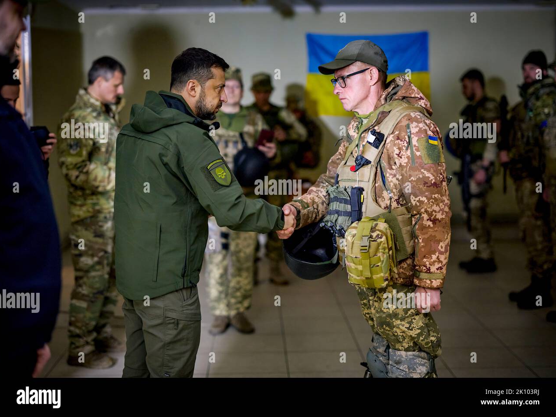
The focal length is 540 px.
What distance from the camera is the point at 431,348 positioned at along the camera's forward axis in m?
2.19

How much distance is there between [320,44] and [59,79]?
2.67 m

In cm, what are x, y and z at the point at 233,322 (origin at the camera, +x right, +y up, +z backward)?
(-32, -82, -388)

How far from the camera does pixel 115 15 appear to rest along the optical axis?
21.0ft

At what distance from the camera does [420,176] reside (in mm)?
2047

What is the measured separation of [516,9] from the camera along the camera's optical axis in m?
6.83

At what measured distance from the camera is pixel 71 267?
550cm

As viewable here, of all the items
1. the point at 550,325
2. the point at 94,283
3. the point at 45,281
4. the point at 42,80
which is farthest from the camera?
the point at 42,80

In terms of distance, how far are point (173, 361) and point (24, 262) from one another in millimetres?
826

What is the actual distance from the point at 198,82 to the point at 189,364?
1.11 metres

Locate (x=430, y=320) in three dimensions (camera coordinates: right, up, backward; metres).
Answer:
(0.63, -0.46, -2.22)

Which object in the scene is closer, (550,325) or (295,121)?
(550,325)

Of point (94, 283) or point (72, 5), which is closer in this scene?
point (94, 283)

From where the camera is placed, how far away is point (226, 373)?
10.3 feet

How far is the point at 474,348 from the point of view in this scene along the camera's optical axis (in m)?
3.42

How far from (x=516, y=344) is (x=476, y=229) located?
209 centimetres

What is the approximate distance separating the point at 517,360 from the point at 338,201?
1.78 meters

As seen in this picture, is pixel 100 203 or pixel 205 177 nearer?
pixel 205 177

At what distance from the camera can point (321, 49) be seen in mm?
5070

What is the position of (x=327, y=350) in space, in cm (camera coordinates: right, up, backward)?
(32, -91, -344)

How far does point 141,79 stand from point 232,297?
3.43m

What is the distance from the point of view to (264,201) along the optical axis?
2143 mm

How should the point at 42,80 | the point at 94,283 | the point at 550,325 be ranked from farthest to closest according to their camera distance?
the point at 42,80 → the point at 550,325 → the point at 94,283
